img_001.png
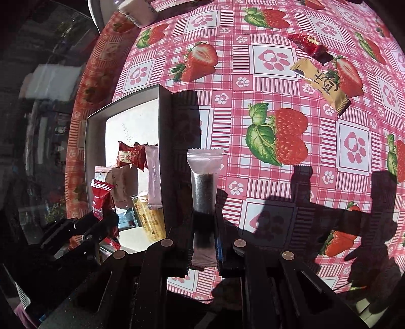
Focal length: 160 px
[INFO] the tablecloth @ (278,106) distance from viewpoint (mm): 174
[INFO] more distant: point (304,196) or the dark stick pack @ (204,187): point (304,196)
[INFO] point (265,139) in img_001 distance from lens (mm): 183
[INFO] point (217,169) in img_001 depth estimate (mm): 97
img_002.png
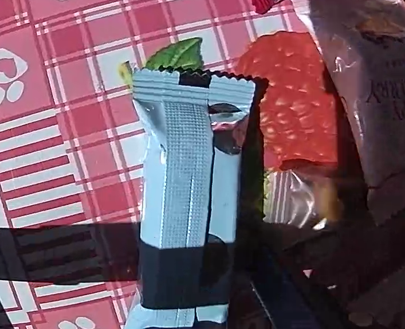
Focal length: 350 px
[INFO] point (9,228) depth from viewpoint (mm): 108
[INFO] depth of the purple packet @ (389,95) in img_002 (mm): 116
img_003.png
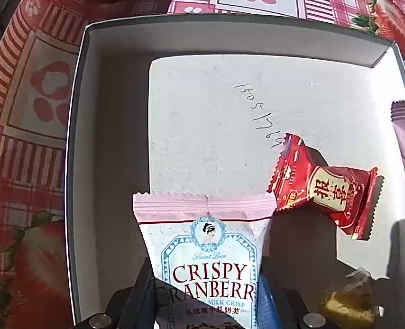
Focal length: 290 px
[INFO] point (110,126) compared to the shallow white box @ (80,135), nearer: shallow white box @ (80,135)
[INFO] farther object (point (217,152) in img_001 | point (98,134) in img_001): point (98,134) in img_001
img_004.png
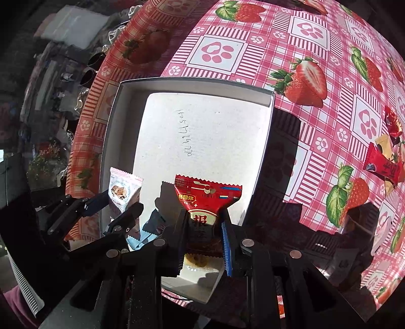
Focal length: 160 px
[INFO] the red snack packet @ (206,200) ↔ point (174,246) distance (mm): 40
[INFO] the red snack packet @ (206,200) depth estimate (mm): 104
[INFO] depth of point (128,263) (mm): 60
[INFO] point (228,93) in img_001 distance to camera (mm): 193
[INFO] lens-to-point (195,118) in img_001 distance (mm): 210
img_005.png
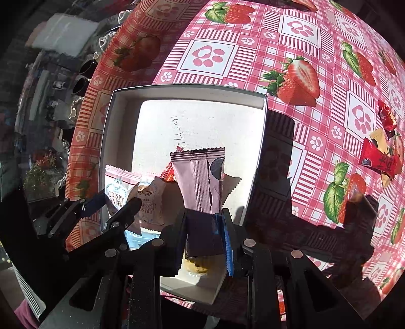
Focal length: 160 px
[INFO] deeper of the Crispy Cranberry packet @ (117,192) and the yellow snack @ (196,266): yellow snack
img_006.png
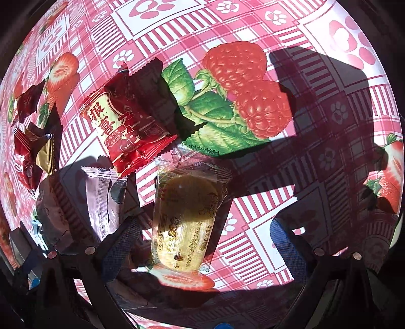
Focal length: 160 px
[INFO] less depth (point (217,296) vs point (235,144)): point (235,144)
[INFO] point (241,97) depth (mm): 92
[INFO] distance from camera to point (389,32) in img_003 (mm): 209
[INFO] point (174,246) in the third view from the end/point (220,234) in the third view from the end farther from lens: point (220,234) in the third view from the end
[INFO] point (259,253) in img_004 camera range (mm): 63
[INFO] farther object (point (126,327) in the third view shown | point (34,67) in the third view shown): point (34,67) in the third view shown
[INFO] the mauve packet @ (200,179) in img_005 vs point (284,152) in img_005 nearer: mauve packet @ (200,179) in img_005
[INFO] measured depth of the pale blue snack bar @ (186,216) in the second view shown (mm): 109
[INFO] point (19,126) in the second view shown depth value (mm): 105
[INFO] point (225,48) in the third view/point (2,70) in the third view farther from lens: point (225,48) in the third view
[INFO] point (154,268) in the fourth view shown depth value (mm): 55
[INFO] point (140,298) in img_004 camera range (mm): 39
